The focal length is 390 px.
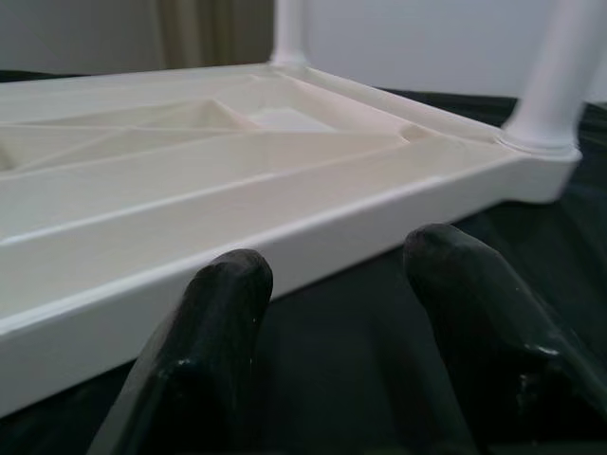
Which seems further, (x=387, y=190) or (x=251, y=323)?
(x=387, y=190)

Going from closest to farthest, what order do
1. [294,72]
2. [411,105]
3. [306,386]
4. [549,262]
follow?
[306,386] < [549,262] < [411,105] < [294,72]

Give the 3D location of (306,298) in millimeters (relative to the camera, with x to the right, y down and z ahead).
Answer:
(1, 33, 168)

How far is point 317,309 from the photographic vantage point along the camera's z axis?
163 mm

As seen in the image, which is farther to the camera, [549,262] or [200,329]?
[549,262]

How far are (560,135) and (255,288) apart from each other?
22.8 cm

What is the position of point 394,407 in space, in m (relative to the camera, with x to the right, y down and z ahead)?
(0.030, 0.062, 0.127)

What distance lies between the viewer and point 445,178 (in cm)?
18.8

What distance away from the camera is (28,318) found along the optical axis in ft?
0.344

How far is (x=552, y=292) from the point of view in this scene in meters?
0.174

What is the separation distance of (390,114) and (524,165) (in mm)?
100

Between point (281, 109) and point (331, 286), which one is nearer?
point (331, 286)

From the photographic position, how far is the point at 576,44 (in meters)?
0.209

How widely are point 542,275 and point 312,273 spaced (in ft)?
0.371

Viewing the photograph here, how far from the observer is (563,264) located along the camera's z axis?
0.193m

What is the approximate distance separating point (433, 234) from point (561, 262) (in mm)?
148

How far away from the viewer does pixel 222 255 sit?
0.092 m

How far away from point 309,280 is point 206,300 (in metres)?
0.099

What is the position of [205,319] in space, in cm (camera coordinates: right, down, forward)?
(-1.7, 1.7, 6.5)

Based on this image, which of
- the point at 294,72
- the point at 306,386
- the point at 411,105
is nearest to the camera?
the point at 306,386

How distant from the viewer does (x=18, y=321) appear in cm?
10.4

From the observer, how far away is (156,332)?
0.218ft
